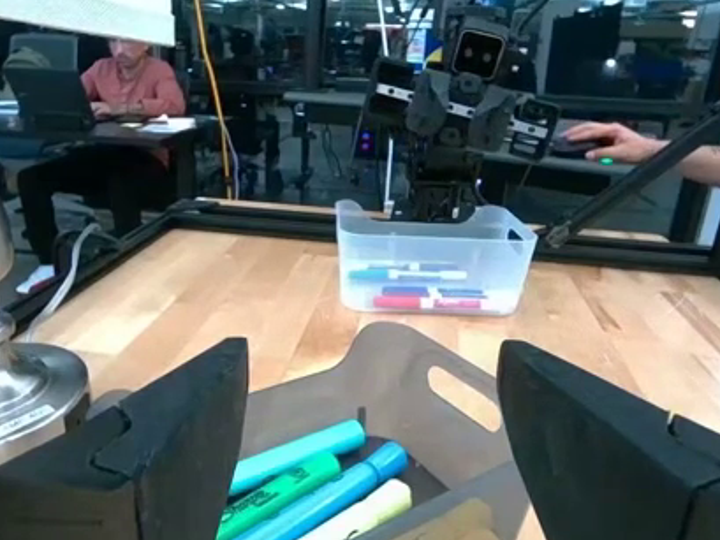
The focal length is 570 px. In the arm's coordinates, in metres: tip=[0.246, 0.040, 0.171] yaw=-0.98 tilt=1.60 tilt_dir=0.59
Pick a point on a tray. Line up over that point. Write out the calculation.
Tray: at (414, 424)
Going straight down, the gripper lands: below the picture
Gap right in the picture ≈ 0.056 m
Gap up in the picture ≈ 0.211 m
Picture right, in the arm's axes = (cos(yaw), sin(yaw)) = (cos(-0.98), sin(-0.98)) = (0.557, -0.830)
Picture up, in the arm's axes = (-sin(yaw), cos(yaw)) = (0.830, 0.557)
Move = gap right × picture right + gap up × picture up = 0.056 × (0.557, -0.830) + 0.211 × (0.830, 0.557) = (0.206, 0.071) m
Target = tip + move = (0.246, 0.040) + (0.206, 0.071) = (0.452, 0.111) m
Length of the move = √(0.206² + 0.071²) = 0.218 m
Lined up already (within 0.02 m)? 0.218 ≥ 0.02, so no
